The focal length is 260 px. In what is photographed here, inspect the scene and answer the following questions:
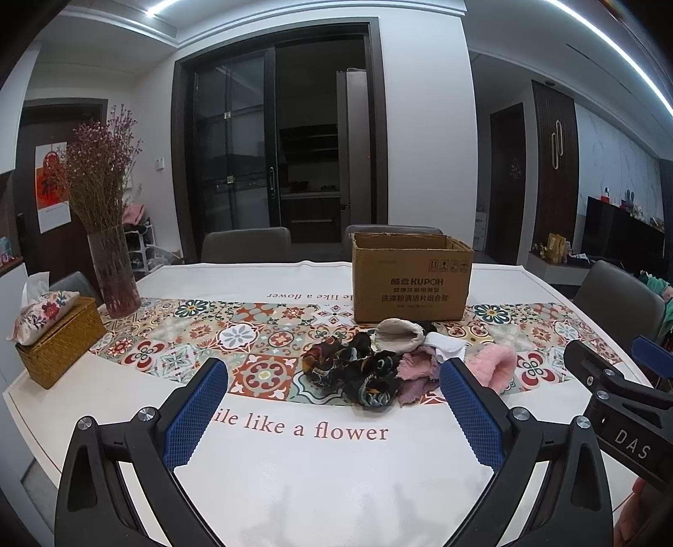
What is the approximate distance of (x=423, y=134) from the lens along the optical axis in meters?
1.315

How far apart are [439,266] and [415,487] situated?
0.369 metres

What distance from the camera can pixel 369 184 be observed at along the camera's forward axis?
1.644 meters

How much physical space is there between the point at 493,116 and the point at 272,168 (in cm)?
322.8

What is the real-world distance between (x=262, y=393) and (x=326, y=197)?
3.362 meters

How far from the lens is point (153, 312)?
573mm

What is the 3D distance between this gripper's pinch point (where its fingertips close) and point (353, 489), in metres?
0.198

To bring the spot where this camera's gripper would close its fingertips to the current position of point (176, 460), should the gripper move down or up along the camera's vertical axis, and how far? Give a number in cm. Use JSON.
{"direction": "down", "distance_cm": 2.3}

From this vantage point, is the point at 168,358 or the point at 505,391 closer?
the point at 505,391

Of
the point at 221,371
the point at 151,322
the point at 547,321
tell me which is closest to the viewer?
the point at 221,371

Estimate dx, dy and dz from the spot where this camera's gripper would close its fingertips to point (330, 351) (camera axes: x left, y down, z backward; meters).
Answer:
(0.004, 0.070, -0.280)

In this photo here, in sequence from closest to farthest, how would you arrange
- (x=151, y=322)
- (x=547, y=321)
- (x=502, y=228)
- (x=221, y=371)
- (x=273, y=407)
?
(x=221, y=371) → (x=273, y=407) → (x=547, y=321) → (x=151, y=322) → (x=502, y=228)

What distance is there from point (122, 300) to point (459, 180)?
5.806ft

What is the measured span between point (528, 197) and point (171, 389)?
3.254 metres

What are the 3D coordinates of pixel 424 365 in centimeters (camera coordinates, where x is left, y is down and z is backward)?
(-13.3, 11.5, -35.2)

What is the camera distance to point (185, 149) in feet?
5.167

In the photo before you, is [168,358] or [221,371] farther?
[168,358]

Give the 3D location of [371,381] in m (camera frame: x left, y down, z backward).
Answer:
(-0.052, 0.130, -0.334)

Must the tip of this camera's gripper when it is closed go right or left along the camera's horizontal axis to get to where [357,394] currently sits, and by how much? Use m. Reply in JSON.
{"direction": "right", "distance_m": 0.030}

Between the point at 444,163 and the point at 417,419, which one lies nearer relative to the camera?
the point at 417,419

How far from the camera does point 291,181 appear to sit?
143.54 inches

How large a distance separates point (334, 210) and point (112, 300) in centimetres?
321.6

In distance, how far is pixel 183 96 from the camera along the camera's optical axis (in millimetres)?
1346

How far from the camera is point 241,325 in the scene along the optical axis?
0.523 meters

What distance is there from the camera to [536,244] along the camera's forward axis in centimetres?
211.7

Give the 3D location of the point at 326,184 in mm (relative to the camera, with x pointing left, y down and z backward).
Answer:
(110, -1487, -3580)

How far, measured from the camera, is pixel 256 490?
20.5 cm
